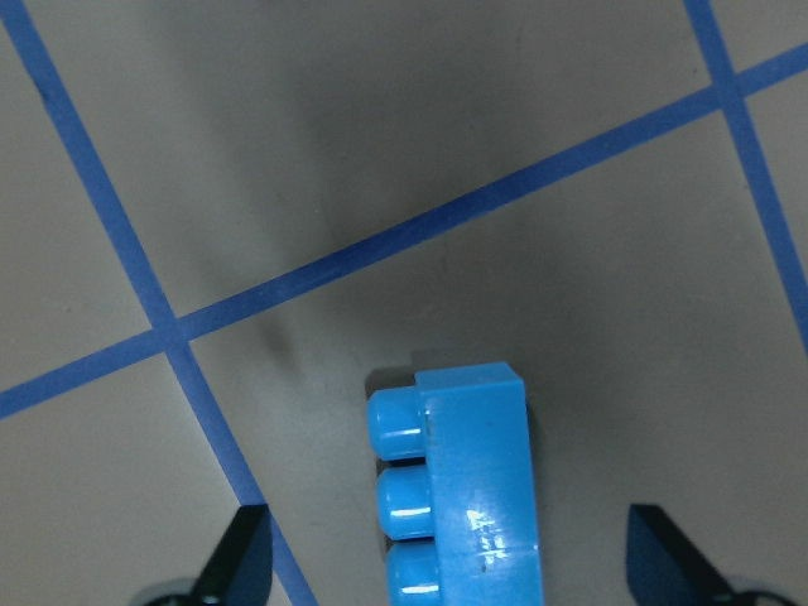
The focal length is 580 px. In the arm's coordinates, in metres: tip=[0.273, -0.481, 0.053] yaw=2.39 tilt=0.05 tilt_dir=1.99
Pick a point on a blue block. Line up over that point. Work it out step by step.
Blue block: at (463, 504)
Spot straight below the gripper: (443, 477)
Error right in the picture ≈ 0.007 m
Error up in the picture ≈ -0.009 m
Picture right, in the arm's axes = (cos(yaw), sin(yaw)) = (cos(2.39), sin(2.39)) = (-0.731, 0.683)
Picture up, in the arm's axes = (-sin(yaw), cos(yaw)) = (-0.683, -0.731)
Move = error right × picture right + error up × picture up = 0.007 × (-0.731, 0.683) + (-0.009) × (-0.683, -0.731) = (0.001, 0.011) m
Target = tip + move = (0.273, -0.481) + (0.001, 0.011) = (0.274, -0.470) m
Length of the move = √(0.001² + 0.011²) = 0.011 m
Lined up to begin with (within 0.02 m)? 0.011 < 0.02, so yes
